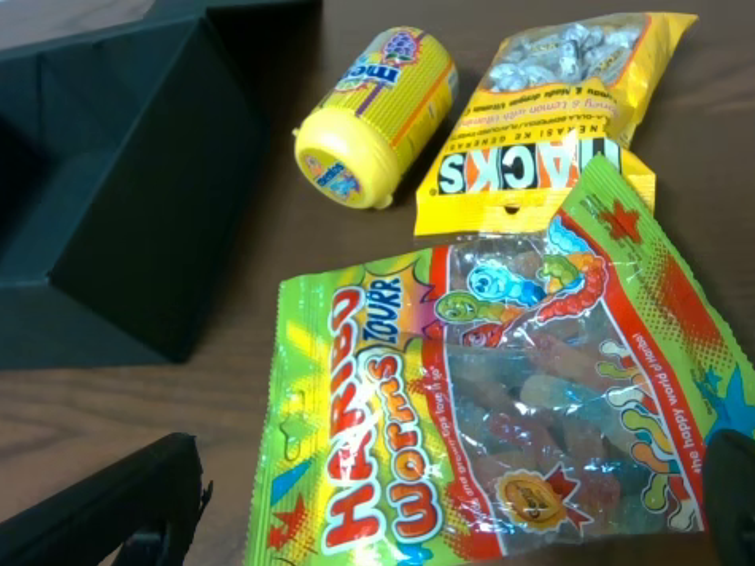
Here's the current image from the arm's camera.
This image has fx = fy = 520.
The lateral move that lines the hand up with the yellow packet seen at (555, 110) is 5 cm right.
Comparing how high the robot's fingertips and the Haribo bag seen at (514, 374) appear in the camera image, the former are lower.
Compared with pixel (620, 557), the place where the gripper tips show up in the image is higher.
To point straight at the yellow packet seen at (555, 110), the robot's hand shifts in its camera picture up.
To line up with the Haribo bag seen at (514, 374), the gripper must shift right.
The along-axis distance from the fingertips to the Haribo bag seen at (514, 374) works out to 9 cm.
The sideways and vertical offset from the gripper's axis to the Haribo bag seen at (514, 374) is 3 cm right and 4 cm down.
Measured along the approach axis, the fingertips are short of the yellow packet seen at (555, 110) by 17 cm.
